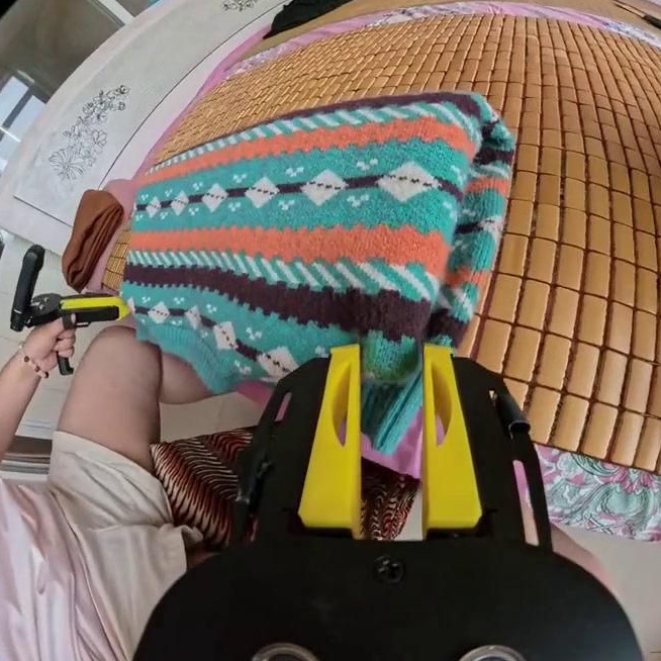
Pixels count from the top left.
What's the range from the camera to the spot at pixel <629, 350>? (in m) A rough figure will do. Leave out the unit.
0.13

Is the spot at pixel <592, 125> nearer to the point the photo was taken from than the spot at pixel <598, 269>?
No

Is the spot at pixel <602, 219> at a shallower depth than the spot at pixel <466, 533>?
No

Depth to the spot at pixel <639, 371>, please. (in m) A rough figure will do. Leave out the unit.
0.12

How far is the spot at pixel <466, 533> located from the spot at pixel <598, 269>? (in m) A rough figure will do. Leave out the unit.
0.23

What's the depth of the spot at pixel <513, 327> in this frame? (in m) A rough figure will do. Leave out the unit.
0.18

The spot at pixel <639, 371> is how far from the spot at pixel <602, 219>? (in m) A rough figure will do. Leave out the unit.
0.14

